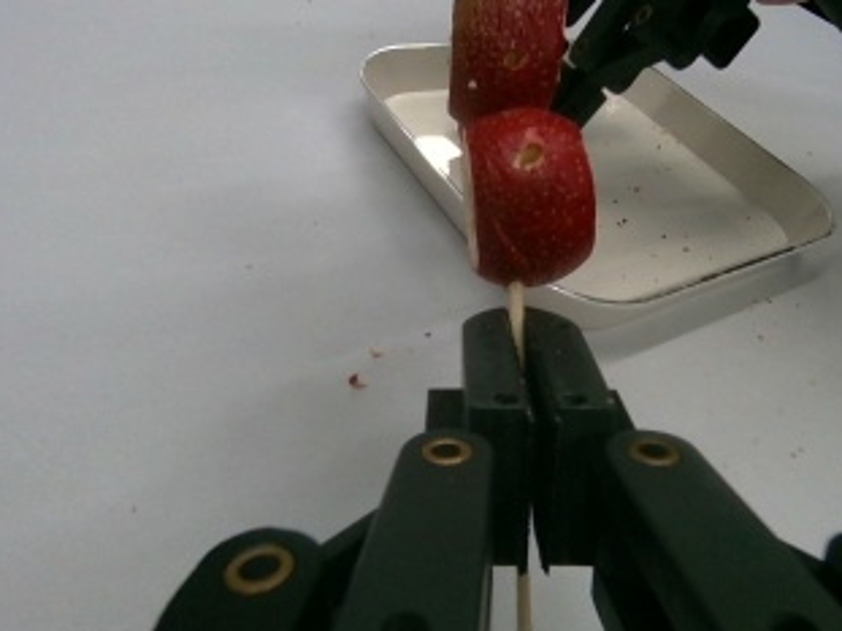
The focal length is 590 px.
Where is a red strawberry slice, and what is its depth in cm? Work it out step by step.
Pixel: (529, 180)
Opposite edges: (529, 109), (529, 285)
Apparent span = 285 − 109 = 176 px
True span ≈ 2.7 cm
Distance from the camera = focal length × true span ÷ apparent span = 590 × 2.7 ÷ 176 = 9.1 cm
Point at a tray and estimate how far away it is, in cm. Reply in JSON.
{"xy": [707, 209], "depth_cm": 23.5}
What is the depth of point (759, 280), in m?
0.214
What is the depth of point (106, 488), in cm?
11.7
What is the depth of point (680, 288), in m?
0.171
